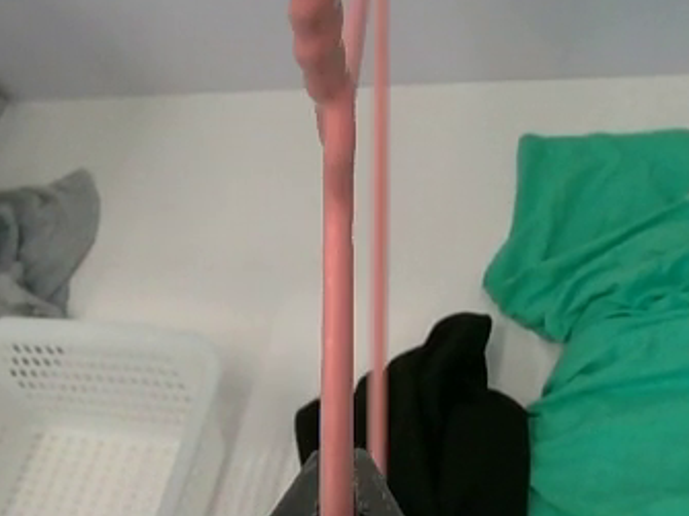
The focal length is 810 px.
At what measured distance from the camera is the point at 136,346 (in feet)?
1.832

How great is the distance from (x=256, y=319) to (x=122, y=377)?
0.427ft

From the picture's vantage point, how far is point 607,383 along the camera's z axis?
483 millimetres

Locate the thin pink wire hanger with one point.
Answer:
(330, 218)

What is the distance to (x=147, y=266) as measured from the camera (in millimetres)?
754

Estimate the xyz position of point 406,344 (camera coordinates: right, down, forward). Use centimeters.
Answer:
(4.8, 6.7, 61.9)

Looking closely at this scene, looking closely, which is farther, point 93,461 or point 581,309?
point 93,461

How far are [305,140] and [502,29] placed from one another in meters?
0.208

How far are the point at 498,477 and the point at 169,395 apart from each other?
251 mm

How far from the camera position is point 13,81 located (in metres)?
0.953

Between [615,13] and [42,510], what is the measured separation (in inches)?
24.08

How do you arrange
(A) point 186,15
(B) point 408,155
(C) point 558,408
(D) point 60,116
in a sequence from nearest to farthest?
(C) point 558,408, (B) point 408,155, (A) point 186,15, (D) point 60,116

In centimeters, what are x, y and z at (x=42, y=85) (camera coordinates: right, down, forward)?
(-34.4, -19.4, 94.6)

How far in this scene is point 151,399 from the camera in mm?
595

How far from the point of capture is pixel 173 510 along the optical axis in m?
0.474

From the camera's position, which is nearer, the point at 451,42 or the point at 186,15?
the point at 451,42

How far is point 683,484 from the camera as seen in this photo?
413 millimetres

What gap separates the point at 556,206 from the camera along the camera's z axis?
64.4cm
